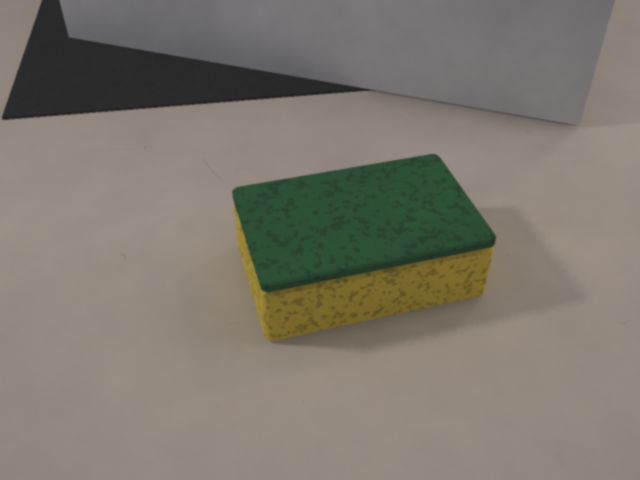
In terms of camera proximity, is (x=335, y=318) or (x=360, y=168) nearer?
(x=335, y=318)

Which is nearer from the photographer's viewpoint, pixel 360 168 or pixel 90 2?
pixel 360 168

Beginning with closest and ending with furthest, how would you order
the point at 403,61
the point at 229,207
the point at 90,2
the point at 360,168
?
the point at 360,168 → the point at 229,207 → the point at 403,61 → the point at 90,2

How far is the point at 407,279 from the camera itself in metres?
0.331

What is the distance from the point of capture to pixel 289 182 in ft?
1.189

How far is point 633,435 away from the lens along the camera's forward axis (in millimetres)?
296

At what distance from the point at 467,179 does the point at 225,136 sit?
0.525ft

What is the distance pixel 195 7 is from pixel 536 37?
241mm

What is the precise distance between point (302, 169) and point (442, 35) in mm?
131

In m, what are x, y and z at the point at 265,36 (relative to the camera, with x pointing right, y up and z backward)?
(-0.039, 0.147, -0.510)

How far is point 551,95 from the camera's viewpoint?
46.5 centimetres

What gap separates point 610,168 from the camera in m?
0.439

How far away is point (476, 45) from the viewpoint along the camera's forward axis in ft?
1.511

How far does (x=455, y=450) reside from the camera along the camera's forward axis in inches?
11.46

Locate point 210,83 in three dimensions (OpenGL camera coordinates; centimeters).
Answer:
(-8.0, 11.4, -51.5)

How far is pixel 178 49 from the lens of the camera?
543 millimetres

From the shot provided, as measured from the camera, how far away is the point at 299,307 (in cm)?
32.3

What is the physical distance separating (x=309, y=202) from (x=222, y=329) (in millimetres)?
75

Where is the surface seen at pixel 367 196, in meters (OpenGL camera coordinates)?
(0.024, 0.022, -0.354)

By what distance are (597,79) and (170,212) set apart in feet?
1.084

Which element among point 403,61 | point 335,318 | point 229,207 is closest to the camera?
point 335,318
